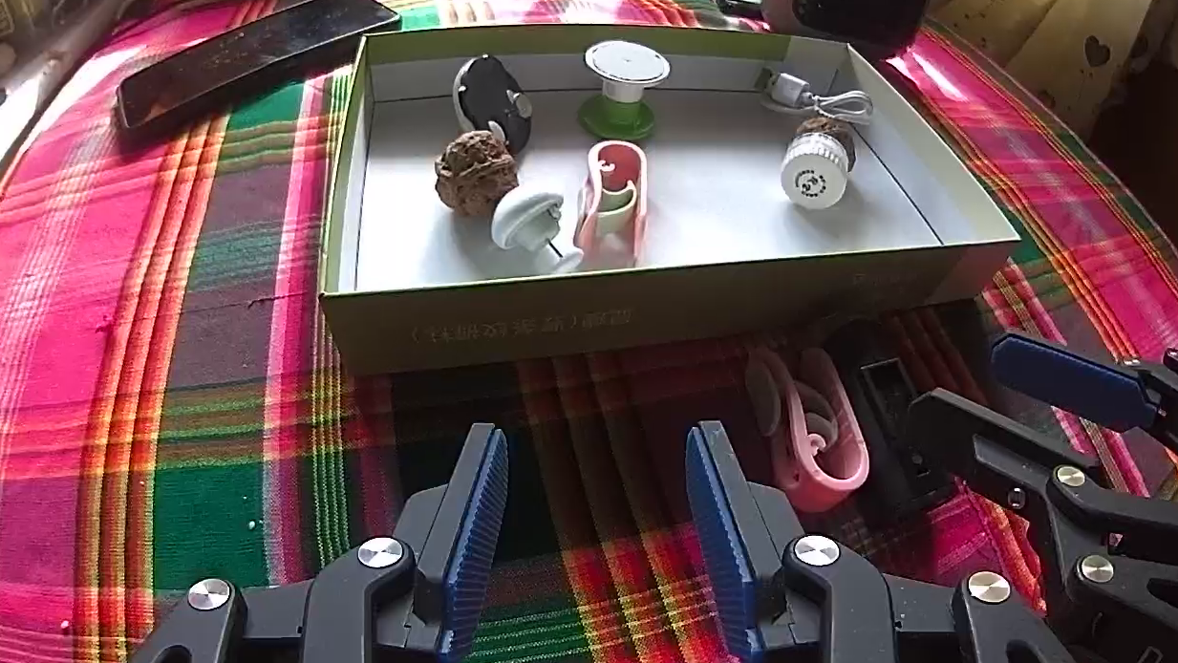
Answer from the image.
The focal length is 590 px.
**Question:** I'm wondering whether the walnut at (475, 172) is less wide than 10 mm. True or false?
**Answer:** False

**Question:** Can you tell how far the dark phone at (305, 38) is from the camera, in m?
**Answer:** Approximately 0.266 m

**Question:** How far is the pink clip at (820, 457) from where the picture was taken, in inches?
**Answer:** Approximately 5.9 in

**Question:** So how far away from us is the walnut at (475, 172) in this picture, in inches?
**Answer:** Approximately 7.2 in

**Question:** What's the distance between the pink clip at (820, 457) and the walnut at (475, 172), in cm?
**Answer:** Approximately 13.4 cm

